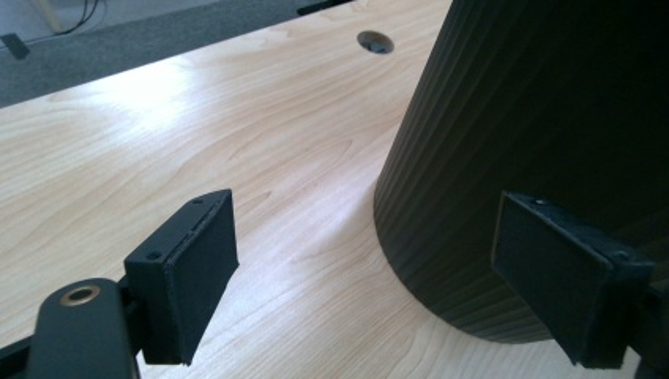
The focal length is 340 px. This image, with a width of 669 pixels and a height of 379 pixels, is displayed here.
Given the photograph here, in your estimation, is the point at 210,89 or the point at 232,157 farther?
the point at 210,89

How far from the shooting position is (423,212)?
205 mm

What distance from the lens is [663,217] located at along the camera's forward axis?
91 mm

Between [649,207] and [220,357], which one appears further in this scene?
[220,357]

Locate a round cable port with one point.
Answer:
(376, 41)

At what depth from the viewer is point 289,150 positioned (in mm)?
309

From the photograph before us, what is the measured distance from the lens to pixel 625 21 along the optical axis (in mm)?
79

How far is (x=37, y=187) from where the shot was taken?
245 millimetres

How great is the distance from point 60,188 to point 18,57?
1.320m

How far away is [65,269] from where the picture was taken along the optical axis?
0.218 meters

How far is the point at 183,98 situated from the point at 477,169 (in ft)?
0.896

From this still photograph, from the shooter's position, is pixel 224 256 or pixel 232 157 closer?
pixel 224 256

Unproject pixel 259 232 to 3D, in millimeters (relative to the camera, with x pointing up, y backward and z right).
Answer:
(-34, -259, -55)

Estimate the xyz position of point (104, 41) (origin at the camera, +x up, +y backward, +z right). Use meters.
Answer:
(0.548, -1.265, -0.850)

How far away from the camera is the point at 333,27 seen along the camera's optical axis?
0.434 m

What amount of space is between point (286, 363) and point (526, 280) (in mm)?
173

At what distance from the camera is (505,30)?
10.8 centimetres

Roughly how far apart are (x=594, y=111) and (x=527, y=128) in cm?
1.8
